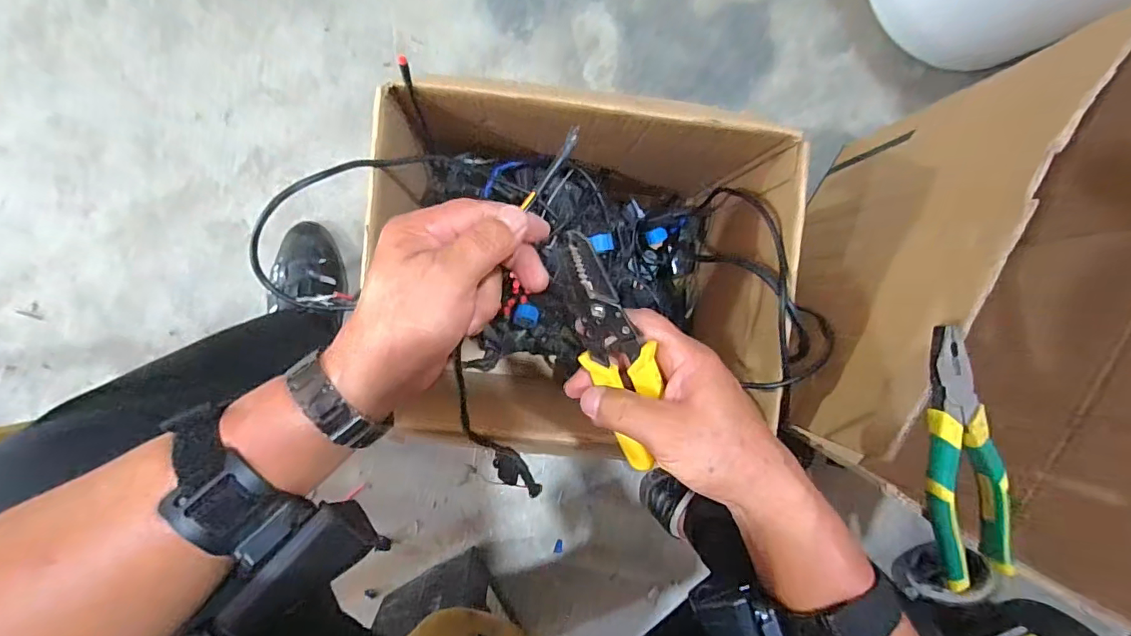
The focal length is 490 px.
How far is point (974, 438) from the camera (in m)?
0.358
